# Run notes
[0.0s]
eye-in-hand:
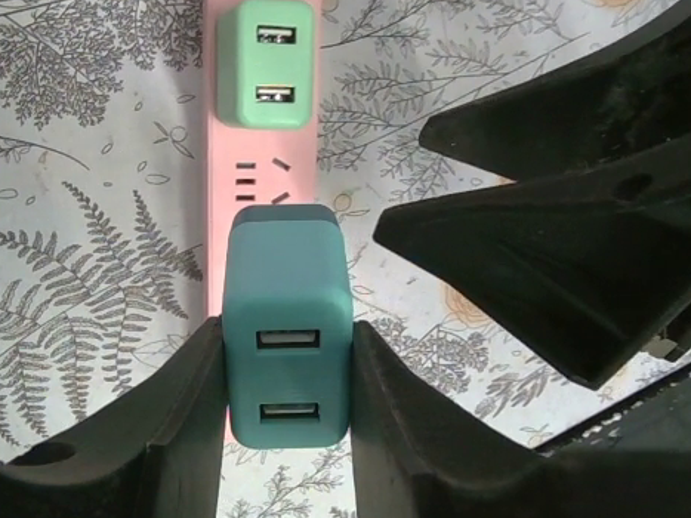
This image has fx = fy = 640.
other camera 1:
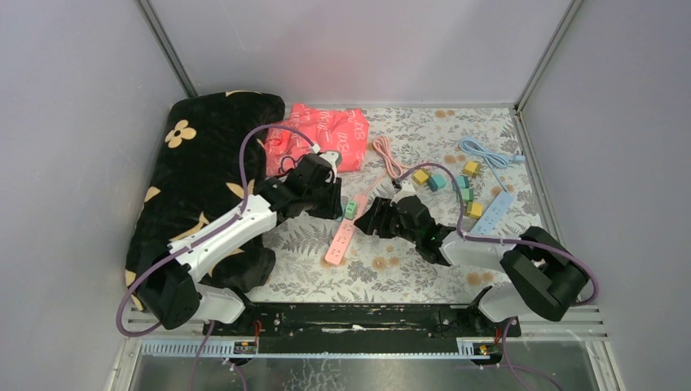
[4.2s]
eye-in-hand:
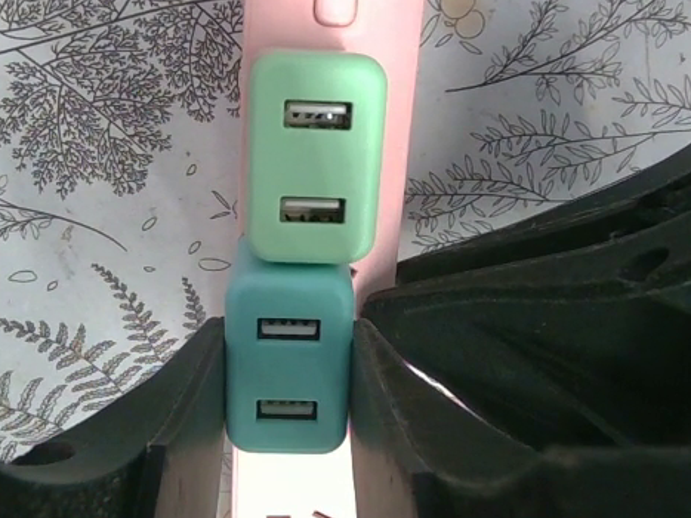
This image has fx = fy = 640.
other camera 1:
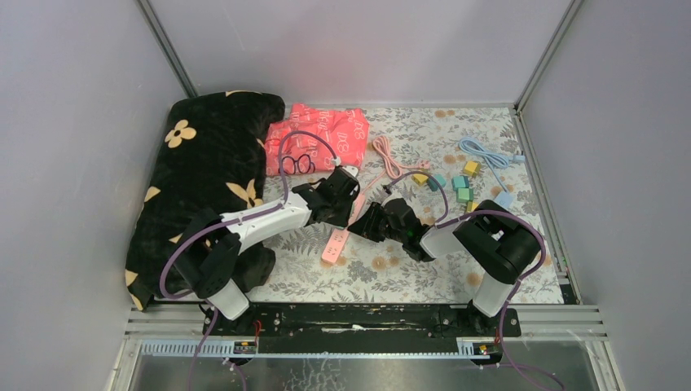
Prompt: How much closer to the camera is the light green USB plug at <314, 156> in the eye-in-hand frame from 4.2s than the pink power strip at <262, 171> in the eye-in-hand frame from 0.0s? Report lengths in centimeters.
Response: 13.3 cm

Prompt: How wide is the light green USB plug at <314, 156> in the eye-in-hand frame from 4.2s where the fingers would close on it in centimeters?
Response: around 2.5 cm

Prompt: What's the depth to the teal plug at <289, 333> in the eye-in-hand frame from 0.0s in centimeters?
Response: around 12.6 cm

